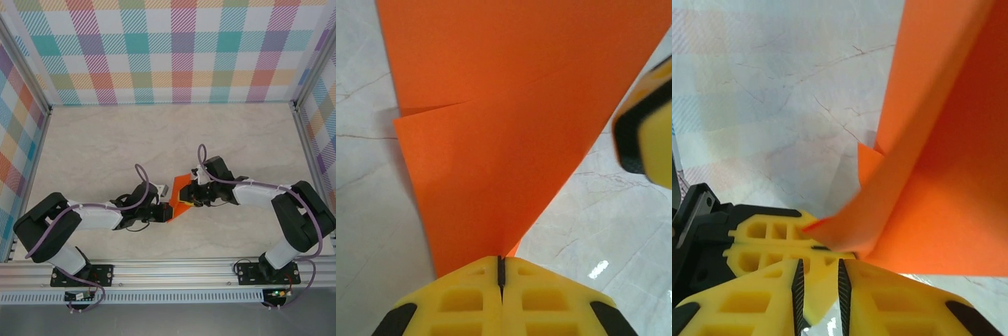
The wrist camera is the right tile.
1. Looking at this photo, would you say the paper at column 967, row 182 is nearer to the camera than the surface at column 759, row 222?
yes
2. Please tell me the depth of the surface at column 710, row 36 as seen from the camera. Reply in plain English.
Looking through the camera, the surface at column 710, row 36 is about 0.271 m away.
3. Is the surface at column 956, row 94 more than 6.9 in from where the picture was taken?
no
